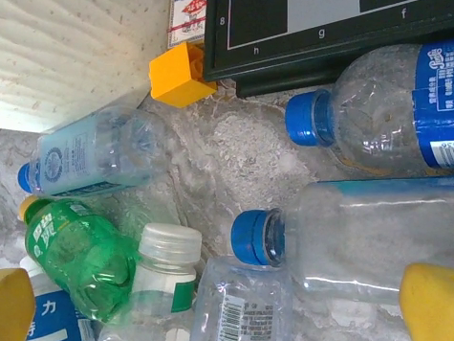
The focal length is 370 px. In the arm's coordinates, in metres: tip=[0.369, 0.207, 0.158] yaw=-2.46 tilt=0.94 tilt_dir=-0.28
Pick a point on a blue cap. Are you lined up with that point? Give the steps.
Blue cap: at (249, 238)
Spot straight below the gripper: (339, 268)
Gap right in the picture ~ -0.052 m
Gap up in the picture ~ 0.015 m
Picture right, in the arm's axes = (cos(yaw), sin(yaw)) = (cos(-2.46), sin(-2.46)) = (-0.777, -0.630)
Picture up, in the arm's axes = (-sin(yaw), cos(yaw)) = (0.630, -0.777)
Move = gap right * picture right + gap up * picture up = -0.052 * (-0.777, -0.630) + 0.015 * (0.630, -0.777) = (0.050, 0.021) m
Target = tip + move = (0.369, 0.207) + (0.050, 0.021) = (0.419, 0.228) m
Length of the move = sqrt(0.050**2 + 0.021**2) = 0.054 m
Lined up (within 0.02 m)? 0.054 >= 0.02, so no
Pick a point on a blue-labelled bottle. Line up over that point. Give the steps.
Blue-labelled bottle: at (442, 103)
Spot straight below the gripper: (339, 268)
Gap right in the picture ~ 0.049 m
Gap up in the picture ~ 0.060 m
Picture right, in the arm's axes = (cos(yaw), sin(yaw)) = (cos(-2.46), sin(-2.46)) = (-0.777, -0.630)
Picture up, in the arm's axes = (-sin(yaw), cos(yaw)) = (0.630, -0.777)
Move = gap right * picture right + gap up * picture up = 0.049 * (-0.777, -0.630) + 0.060 * (0.630, -0.777) = (0.000, -0.077) m
Target = tip + move = (0.369, 0.207) + (0.000, -0.077) = (0.369, 0.130) m
Length of the move = sqrt(0.000**2 + (-0.077)**2) = 0.077 m
Lined up before moving (within 0.02 m)? 0.077 >= 0.02, so no
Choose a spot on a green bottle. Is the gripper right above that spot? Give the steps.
Green bottle: at (78, 258)
Spot straight below the gripper: (339, 268)
Gap right in the picture ~ -0.188 m
Gap up in the picture ~ 0.006 m
Picture right, in the arm's axes = (cos(yaw), sin(yaw)) = (cos(-2.46), sin(-2.46)) = (-0.777, -0.630)
Picture up, in the arm's axes = (-sin(yaw), cos(yaw)) = (0.630, -0.777)
Move = gap right * picture right + gap up * picture up = -0.188 * (-0.777, -0.630) + 0.006 * (0.630, -0.777) = (0.150, 0.114) m
Target = tip + move = (0.369, 0.207) + (0.150, 0.114) = (0.519, 0.321) m
Length of the move = sqrt(0.150**2 + 0.114**2) = 0.188 m
Lined up (within 0.02 m)? 0.188 >= 0.02, so no
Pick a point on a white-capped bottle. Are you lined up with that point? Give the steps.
White-capped bottle: at (159, 263)
Spot straight below the gripper: (339, 268)
Gap right in the picture ~ -0.118 m
Gap up in the picture ~ 0.002 m
Picture right, in the arm's axes = (cos(yaw), sin(yaw)) = (cos(-2.46), sin(-2.46)) = (-0.777, -0.630)
Picture up, in the arm's axes = (-sin(yaw), cos(yaw)) = (0.630, -0.777)
Move = gap right * picture right + gap up * picture up = -0.118 * (-0.777, -0.630) + 0.002 * (0.630, -0.777) = (0.093, 0.073) m
Target = tip + move = (0.369, 0.207) + (0.093, 0.073) = (0.462, 0.280) m
Length of the move = sqrt(0.093**2 + 0.073**2) = 0.118 m
Lined up (within 0.02 m)? 0.118 >= 0.02, so no
